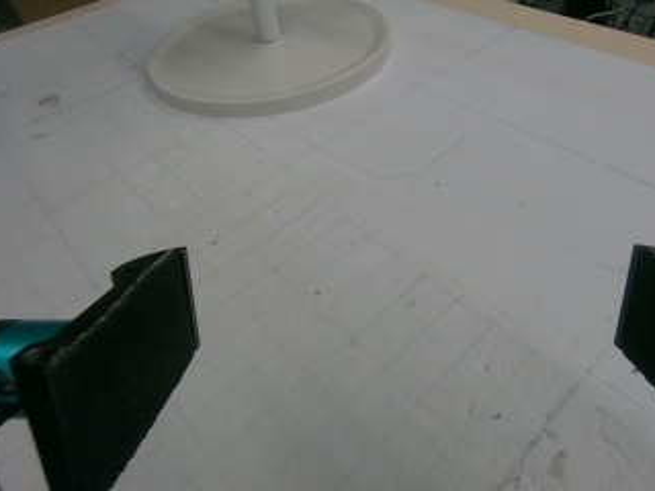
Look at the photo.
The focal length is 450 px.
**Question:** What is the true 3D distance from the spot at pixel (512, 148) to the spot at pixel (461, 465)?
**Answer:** About 7.5 inches, straight-line.

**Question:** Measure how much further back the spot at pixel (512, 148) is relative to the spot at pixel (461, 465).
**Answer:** About 4.4 inches further away.

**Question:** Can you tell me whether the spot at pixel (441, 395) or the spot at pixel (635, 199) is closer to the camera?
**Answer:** That's the spot at pixel (441, 395).

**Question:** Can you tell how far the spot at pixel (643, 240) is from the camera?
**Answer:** 8.2 inches from the camera.

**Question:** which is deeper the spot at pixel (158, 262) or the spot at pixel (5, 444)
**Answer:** That's the spot at pixel (5, 444).

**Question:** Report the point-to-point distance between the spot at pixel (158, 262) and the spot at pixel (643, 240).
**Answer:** I'd say 8.8 inches.

